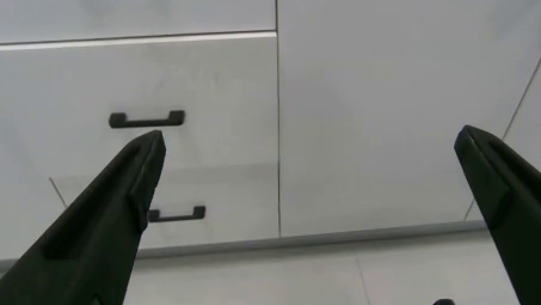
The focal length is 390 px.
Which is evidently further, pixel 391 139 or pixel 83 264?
pixel 391 139

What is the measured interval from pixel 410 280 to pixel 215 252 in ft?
1.411

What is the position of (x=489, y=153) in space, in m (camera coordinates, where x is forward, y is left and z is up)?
(0.112, -0.064, 0.000)

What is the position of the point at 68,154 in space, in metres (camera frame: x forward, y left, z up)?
(0.603, 0.307, -0.004)

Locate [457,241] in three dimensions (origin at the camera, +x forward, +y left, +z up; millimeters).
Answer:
(887, -437, -206)

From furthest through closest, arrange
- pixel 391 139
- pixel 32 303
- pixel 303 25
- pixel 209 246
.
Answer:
pixel 209 246 > pixel 391 139 > pixel 303 25 > pixel 32 303

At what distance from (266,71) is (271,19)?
69 millimetres

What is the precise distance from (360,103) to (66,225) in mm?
546

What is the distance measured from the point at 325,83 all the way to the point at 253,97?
0.348 ft

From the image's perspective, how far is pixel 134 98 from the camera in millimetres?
548

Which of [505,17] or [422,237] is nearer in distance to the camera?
[505,17]

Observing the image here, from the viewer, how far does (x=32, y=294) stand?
0.240 ft

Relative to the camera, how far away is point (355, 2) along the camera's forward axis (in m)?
0.499

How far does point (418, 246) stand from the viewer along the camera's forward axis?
2.880 ft

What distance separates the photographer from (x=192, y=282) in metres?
0.822

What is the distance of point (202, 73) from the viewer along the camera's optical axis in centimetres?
53.3

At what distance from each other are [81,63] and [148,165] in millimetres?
462

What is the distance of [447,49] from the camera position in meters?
0.551

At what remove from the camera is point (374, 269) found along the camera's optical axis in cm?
84.1

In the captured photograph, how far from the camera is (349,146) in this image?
2.127 feet

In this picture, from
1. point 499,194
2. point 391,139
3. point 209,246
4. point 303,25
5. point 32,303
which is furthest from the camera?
point 209,246

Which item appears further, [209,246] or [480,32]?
[209,246]

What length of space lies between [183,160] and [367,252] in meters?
0.482
